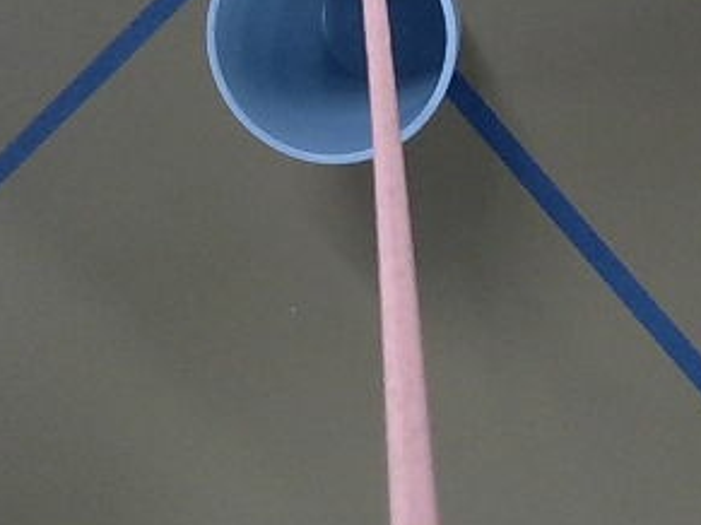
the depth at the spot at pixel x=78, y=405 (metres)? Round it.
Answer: 0.52 m
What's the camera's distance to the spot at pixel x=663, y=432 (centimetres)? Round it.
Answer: 46 cm
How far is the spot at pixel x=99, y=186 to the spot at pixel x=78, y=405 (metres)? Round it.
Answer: 0.11 m
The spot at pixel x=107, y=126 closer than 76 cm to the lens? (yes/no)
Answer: yes
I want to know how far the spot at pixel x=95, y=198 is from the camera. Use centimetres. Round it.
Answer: 49 cm
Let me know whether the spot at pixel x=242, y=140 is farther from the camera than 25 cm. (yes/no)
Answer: yes
